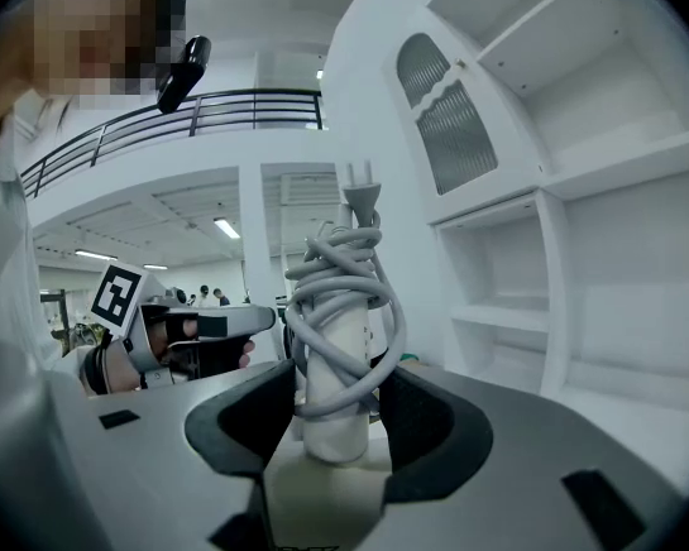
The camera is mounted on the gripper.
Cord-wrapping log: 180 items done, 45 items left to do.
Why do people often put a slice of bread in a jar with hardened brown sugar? The sugar takes up moisture from the bread and becomes soft again.
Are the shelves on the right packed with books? No, the shelves on the right look empty.
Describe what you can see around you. A white item wrapped in a grey cord with a two-pin plug is between the gripper's dark-padded jaws. White shelving with a ribbed-glass cabinet door stands on the right, and a hand holding another device with a black-and-white marker is on the left. Behind them is a large white room with ceiling lights, a few people far off and a black railing on an upper level.
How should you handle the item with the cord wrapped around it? Grip it firmly by its white body and keep the cord and plug from snagging on anything.
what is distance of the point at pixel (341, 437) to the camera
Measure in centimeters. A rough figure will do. 8
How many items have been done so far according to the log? 180 items
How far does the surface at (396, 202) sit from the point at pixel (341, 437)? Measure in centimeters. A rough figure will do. 108
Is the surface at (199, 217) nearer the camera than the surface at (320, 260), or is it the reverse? surface at (320, 260)
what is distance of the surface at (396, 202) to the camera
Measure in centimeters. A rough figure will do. 100
